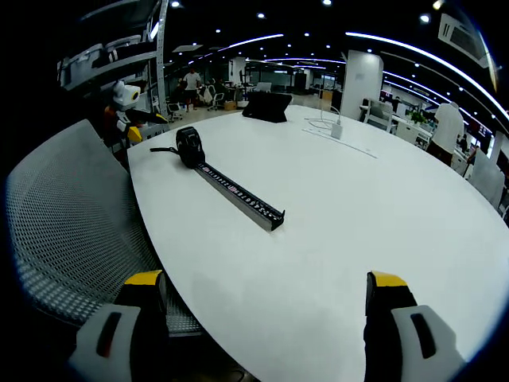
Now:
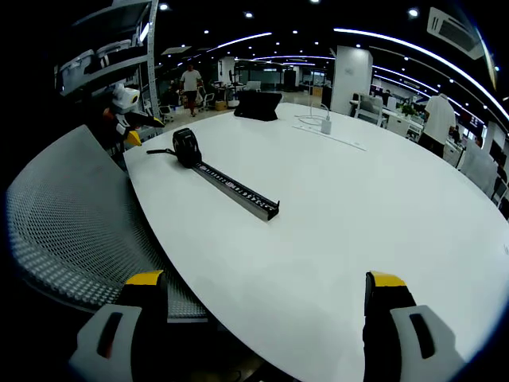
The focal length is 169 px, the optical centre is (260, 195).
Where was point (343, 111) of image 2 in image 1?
[352, 115]
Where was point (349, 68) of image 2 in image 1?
[360, 72]
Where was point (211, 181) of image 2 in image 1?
[213, 184]
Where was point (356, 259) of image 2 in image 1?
[363, 277]
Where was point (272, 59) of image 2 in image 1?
[283, 61]
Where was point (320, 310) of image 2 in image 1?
[320, 332]
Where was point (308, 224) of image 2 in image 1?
[315, 237]
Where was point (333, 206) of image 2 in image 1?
[342, 217]
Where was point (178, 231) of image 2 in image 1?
[175, 236]
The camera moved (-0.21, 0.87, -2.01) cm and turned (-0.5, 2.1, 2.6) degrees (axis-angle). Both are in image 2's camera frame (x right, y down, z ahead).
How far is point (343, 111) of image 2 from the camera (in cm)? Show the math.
Match in image 1: (352, 115)
Lens distortion: too large to triangulate
Depth ≈ 441.0 cm
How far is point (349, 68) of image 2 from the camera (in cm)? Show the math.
Match in image 1: (360, 72)
Lens distortion: too large to triangulate
Depth ≈ 357.7 cm
